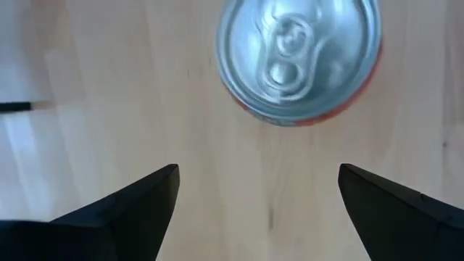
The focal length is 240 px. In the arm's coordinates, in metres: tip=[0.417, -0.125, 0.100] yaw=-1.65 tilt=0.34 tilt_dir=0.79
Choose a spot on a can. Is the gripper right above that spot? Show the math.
Can: at (299, 46)
Spot straight below the gripper: (277, 138)
Offset right in the picture ~ 0.017 m
Offset up in the picture ~ 0.077 m
Picture right, in the arm's axes = (cos(yaw), sin(yaw)) = (cos(-1.65), sin(-1.65)) = (-0.079, -0.997)
Picture up, in the arm's axes = (-sin(yaw), cos(yaw)) = (0.997, -0.079)
Move = offset right * picture right + offset up * picture up = 0.017 * (-0.079, -0.997) + 0.077 * (0.997, -0.079) = (0.075, -0.023) m
Target = tip + move = (0.417, -0.125) + (0.075, -0.023) = (0.492, -0.148) m
Distance to move = sqrt(0.075**2 + (-0.023)**2) = 0.078 m
Lined up (within 0.02 m)? 0.078 >= 0.02, so no
